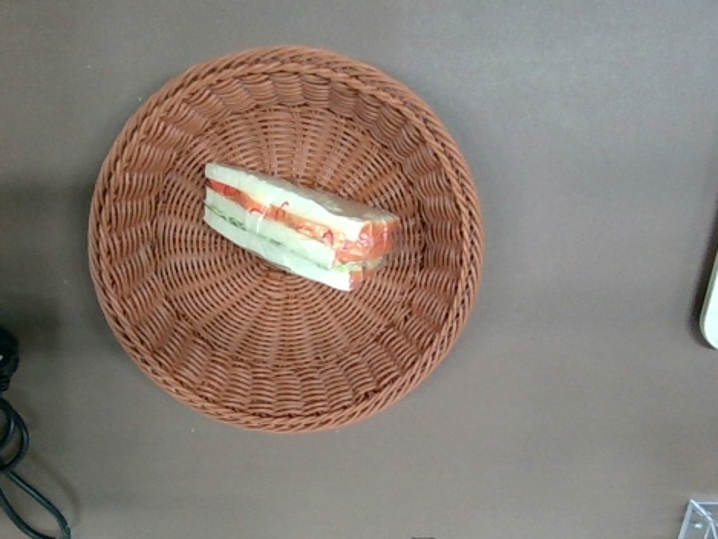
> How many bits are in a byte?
Eight bits
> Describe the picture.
A wrapped sandwich lies in a round woven brown basket on a plain grey-brown surface, with a black cable at the left edge.
> what is distance of point (45, 414) to the camera
Use m. No need to be exact.
0.52 meters.
> what is distance of the sandwich near (299, 224) to the camera
Use m. No need to be exact.
0.39 meters.
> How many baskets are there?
There is one basket.
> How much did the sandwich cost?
I can't tell the sandwich's price from the photo.
